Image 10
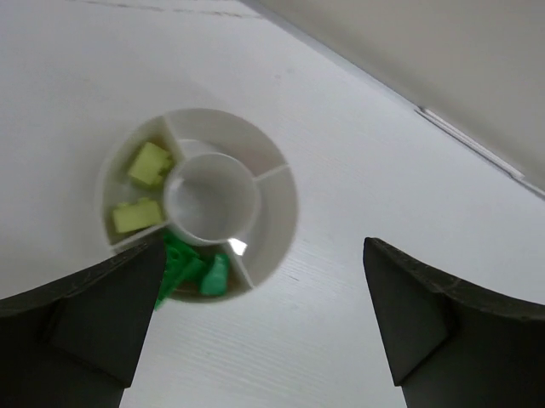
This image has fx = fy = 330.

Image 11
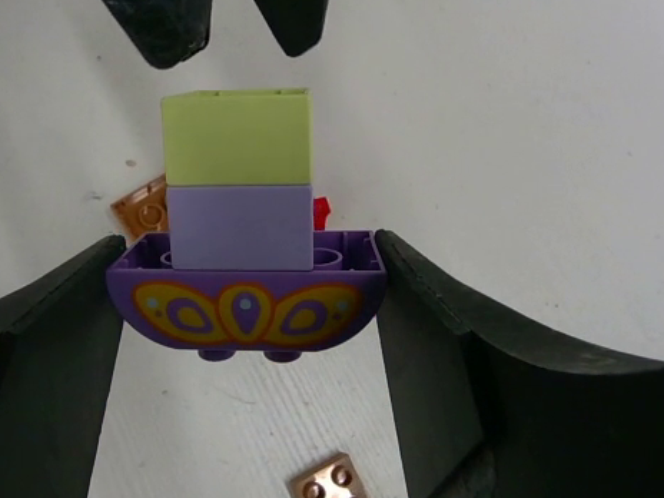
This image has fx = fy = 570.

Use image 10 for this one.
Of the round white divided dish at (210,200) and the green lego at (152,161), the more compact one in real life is the green lego.
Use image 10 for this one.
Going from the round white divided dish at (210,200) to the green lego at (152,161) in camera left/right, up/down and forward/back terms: 44 mm left, 30 mm up and 19 mm back.
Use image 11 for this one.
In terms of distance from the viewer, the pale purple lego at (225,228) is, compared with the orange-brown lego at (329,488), closer.
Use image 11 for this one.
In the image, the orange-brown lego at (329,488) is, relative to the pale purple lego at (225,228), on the right.
